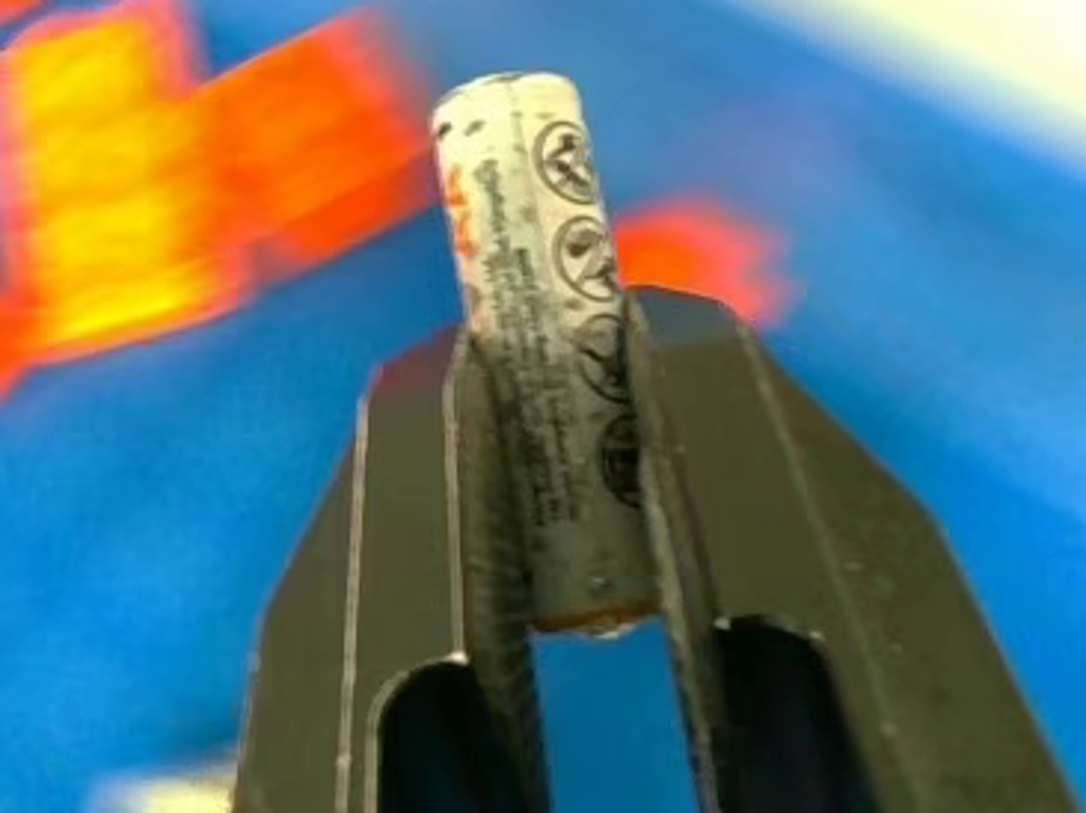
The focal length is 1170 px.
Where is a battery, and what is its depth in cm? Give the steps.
Pixel: (529, 224)
Endpoints: (501, 74), (604, 631)
Size in the image = √((604 - 501)² + (631 - 74)²) = 566 px
Physical size ≈ 4.9 cm
Depth = focal length × physical size / size in the image = 1170 × 4.9 / 566 = 10.1 cm
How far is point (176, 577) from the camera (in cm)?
18.5
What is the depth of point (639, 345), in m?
0.086
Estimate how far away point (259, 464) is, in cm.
19.1
